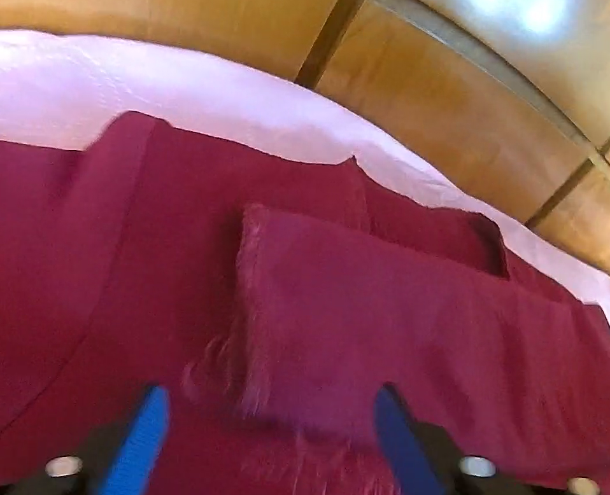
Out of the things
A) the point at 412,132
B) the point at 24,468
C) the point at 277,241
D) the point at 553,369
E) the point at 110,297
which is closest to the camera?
the point at 24,468

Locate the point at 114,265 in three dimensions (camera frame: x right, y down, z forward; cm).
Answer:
(-7.3, 0.6, 13.8)

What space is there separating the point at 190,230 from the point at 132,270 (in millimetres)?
34

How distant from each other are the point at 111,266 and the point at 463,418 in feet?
0.576

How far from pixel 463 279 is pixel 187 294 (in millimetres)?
155

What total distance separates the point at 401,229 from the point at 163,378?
0.185 meters

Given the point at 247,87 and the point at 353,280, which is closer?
the point at 353,280

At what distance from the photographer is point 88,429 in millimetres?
97

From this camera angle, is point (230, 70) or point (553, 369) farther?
point (230, 70)

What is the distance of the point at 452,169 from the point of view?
0.501m

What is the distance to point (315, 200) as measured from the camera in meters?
0.215

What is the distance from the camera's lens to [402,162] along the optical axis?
1.151 feet

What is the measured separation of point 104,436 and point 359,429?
0.330 feet

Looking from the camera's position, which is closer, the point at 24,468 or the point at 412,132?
the point at 24,468

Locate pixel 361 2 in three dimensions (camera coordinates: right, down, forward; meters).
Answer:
(0.061, -0.246, 0.335)

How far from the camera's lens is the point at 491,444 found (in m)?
0.171

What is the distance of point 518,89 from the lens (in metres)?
0.415

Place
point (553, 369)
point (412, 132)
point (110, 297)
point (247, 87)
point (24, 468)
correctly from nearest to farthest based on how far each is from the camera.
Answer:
point (24, 468)
point (110, 297)
point (553, 369)
point (247, 87)
point (412, 132)

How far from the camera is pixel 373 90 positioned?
0.412m

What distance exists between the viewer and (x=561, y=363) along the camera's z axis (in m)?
0.235

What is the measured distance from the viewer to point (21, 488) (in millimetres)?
52

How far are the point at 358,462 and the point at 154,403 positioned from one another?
0.268ft

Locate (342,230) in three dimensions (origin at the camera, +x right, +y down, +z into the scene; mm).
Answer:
(19, -9, 194)
